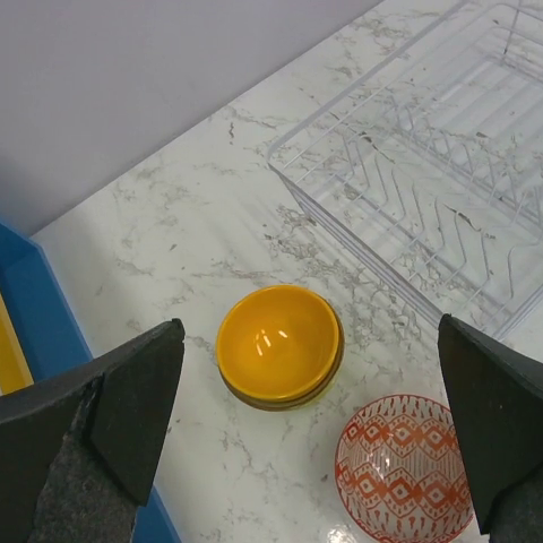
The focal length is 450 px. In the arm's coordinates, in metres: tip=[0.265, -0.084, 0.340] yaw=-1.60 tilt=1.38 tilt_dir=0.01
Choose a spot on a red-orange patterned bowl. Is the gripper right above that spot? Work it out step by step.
Red-orange patterned bowl: at (404, 468)
Where the gripper would land: (379, 446)
Gap right in the picture: about 0.022 m
Gap up in the picture: about -0.019 m
Picture right, in the arm's axes = (cos(yaw), sin(yaw)) = (cos(-1.60), sin(-1.60)) = (-0.029, -1.000)
Picture up, in the arm's axes = (-sin(yaw), cos(yaw)) = (1.000, -0.029)
Move = gap right * picture right + gap up * picture up = 0.022 * (-0.029, -1.000) + (-0.019) * (1.000, -0.029) = (-0.020, -0.021) m
New position = tip + move = (0.265, -0.084) + (-0.020, -0.021) = (0.245, -0.105) m
Distance to move = sqrt((-0.020)^2 + (-0.021)^2) = 0.029 m
Lined up (within 0.02 m)? 0.029 >= 0.02, so no
